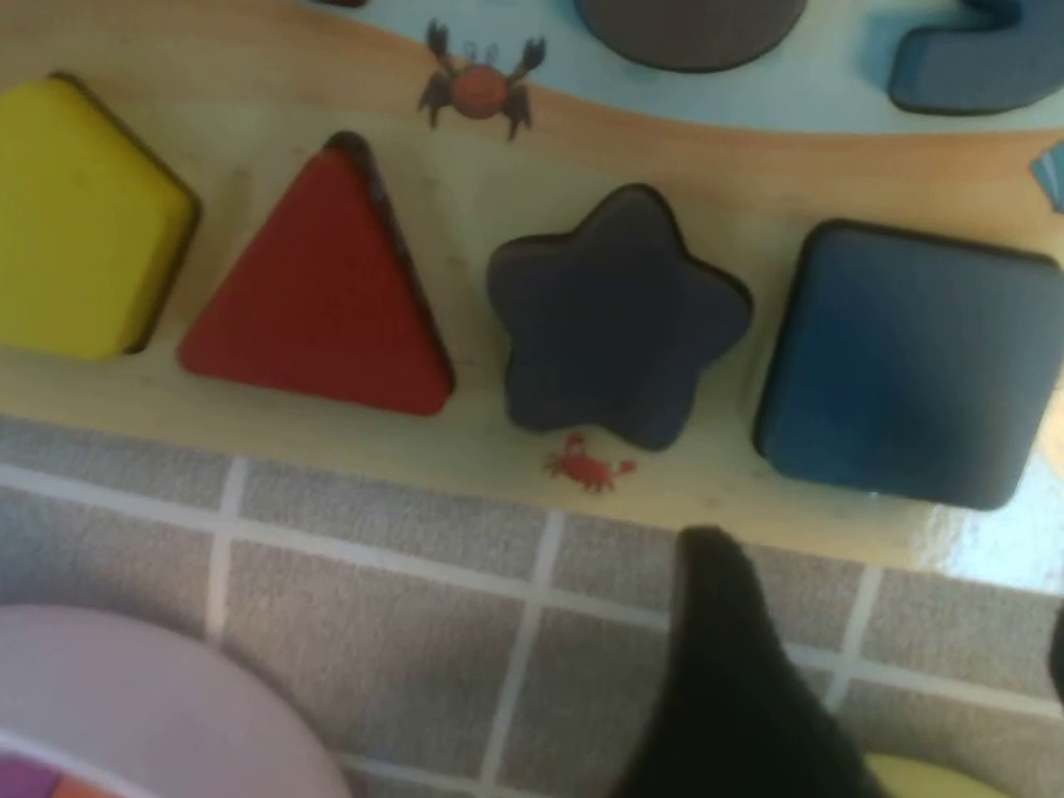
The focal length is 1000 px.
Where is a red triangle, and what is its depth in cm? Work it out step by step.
Position in the image: (325, 291)
Endpoints: (253, 239), (454, 378)
Size in the image = √((454 - 253)² + (378 - 239)²) = 244 px
Real size ≈ 3.2 cm
Distance = focal length · real size / size in the image = 1000 · 3.2 / 244 = 13.1 cm
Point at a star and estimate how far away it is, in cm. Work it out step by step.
Position in the image: (614, 315)
Endpoints: (521, 238), (687, 417)
Size in the image = √((687 - 521)² + (417 - 238)²) = 244 px
Real size ≈ 3.3 cm
Distance = focal length · real size / size in the image = 1000 · 3.3 / 244 = 13.5 cm
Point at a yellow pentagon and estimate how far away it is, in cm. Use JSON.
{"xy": [83, 215], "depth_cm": 13.0}
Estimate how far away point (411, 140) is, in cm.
13.1
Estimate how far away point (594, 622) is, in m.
0.155
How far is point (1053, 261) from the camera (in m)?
0.131
